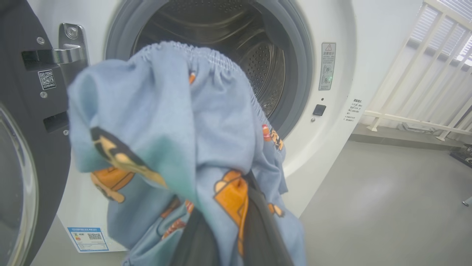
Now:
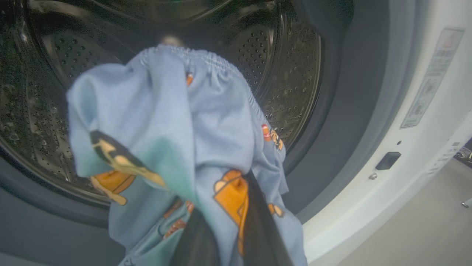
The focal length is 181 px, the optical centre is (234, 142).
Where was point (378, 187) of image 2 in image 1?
[320, 129]
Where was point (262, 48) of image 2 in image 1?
[266, 57]
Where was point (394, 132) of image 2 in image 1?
[315, 92]
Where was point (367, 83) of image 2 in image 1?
[295, 67]
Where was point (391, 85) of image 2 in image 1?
[302, 67]
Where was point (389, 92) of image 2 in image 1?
[303, 70]
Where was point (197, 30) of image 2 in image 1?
[223, 45]
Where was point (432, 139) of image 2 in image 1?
[341, 98]
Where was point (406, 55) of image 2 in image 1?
[304, 54]
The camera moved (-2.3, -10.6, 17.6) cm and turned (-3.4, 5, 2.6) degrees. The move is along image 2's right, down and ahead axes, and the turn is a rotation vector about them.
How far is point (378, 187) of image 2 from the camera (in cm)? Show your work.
Match in image 1: (320, 129)
Lens distortion: too large to triangulate
Estimated depth ~ 19.8 cm
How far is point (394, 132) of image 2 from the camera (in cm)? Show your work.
Match in image 1: (315, 92)
Lens distortion: too large to triangulate
Estimated depth ~ 14.8 cm
